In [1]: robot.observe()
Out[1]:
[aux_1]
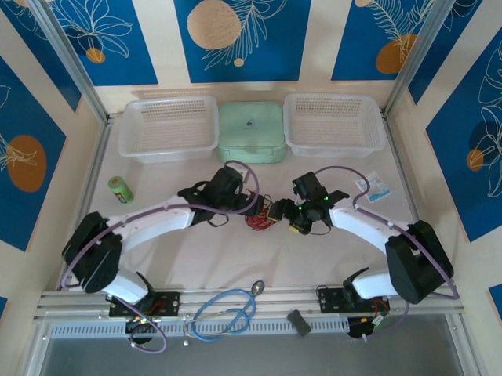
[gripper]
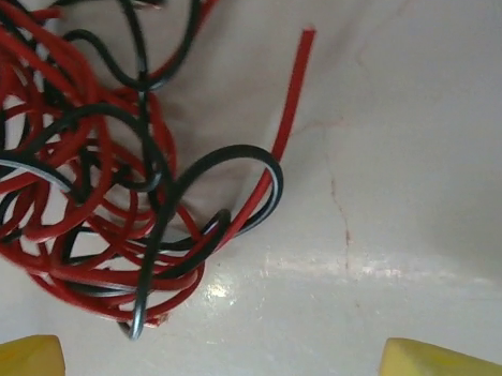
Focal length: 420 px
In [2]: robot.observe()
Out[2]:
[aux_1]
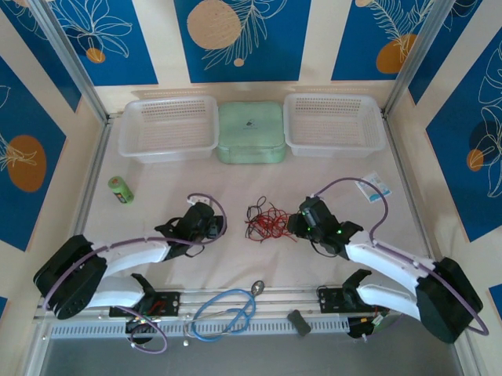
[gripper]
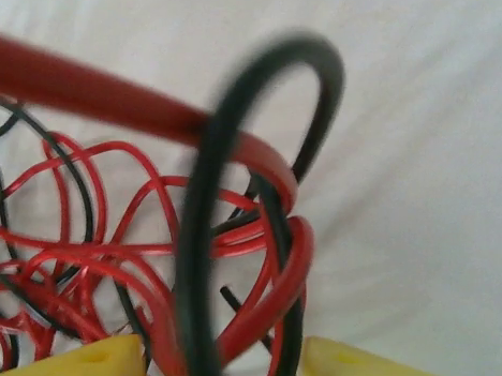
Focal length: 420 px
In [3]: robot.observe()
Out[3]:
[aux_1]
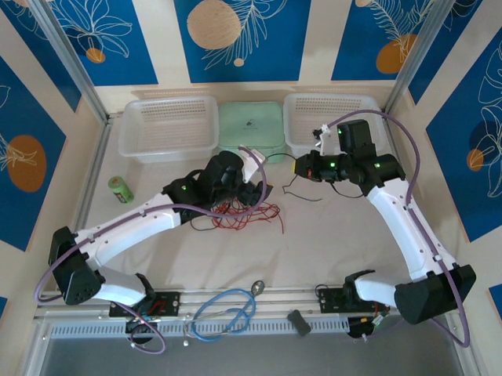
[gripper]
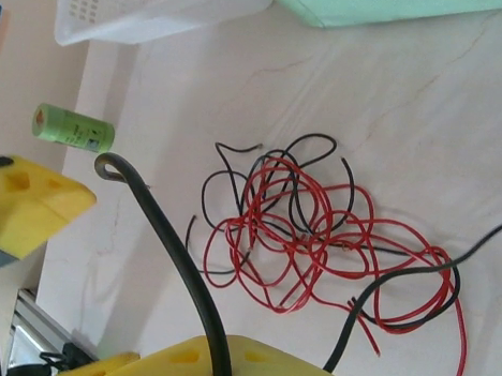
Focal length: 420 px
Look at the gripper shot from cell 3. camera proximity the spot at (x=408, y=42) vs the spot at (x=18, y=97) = spot at (x=408, y=42)
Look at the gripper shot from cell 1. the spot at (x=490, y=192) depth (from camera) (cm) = 10.5
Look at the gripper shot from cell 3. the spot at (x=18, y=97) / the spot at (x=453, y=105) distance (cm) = 68.7
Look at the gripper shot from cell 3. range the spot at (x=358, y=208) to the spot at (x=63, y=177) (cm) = 26.0
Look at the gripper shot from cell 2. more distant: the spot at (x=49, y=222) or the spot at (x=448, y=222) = spot at (x=49, y=222)
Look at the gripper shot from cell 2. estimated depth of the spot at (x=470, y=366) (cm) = 11.4
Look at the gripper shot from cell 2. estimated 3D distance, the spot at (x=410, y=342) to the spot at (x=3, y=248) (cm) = 16.1
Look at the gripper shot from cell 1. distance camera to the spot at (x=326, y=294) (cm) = 13.6
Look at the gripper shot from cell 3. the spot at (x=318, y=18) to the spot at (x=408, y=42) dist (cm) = 8.5
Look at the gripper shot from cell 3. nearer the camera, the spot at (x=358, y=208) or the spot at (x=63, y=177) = spot at (x=63, y=177)
